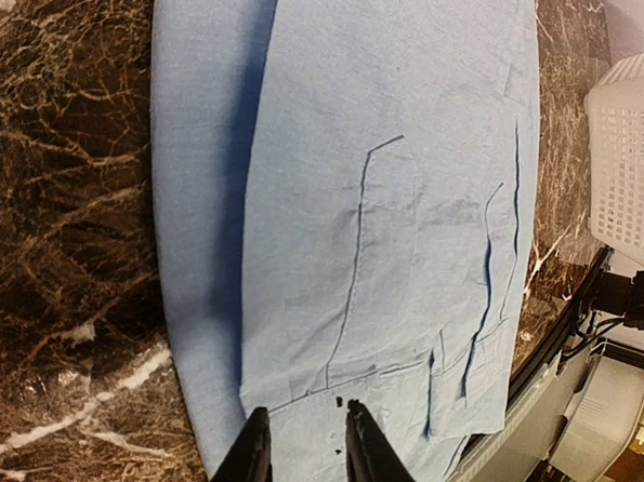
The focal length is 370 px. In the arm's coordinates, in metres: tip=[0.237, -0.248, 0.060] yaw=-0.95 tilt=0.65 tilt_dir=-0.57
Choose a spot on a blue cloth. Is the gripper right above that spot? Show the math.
Blue cloth: at (389, 119)
Where the gripper would land: (240, 356)
Error right in the picture ≈ 0.068 m
Error up in the picture ≈ 0.084 m
Picture right, in the arm's axes = (cos(yaw), sin(yaw)) = (cos(-0.95), sin(-0.95)) = (0.582, -0.813)
Picture up, in the arm's axes = (-sin(yaw), cos(yaw)) = (0.813, 0.582)
Move = error right × picture right + error up × picture up = 0.068 × (0.582, -0.813) + 0.084 × (0.813, 0.582) = (0.108, -0.006) m
New position = tip + move = (0.237, -0.248) + (0.108, -0.006) = (0.345, -0.254) m
Distance to move = √(0.108² + (-0.006)²) = 0.108 m
Lined up (within 0.02 m)? 0.108 ≥ 0.02, so no
